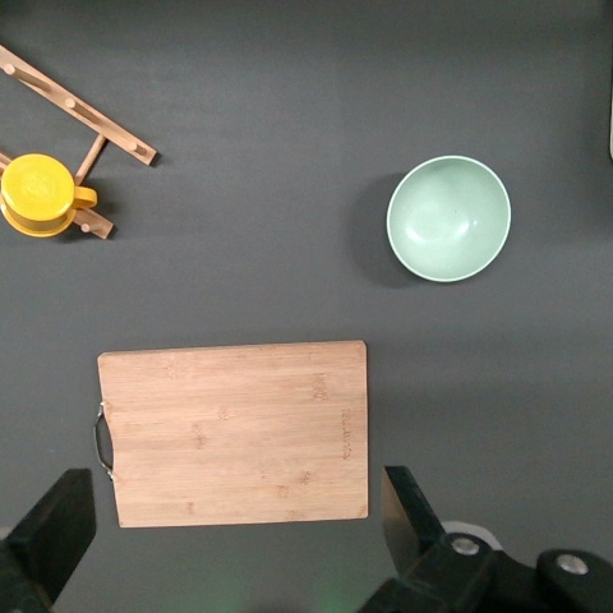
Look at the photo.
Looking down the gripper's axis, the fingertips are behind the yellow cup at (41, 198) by 32.9 centimetres.
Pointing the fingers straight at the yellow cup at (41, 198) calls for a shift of 21.3 centimetres left and 14.4 centimetres up.
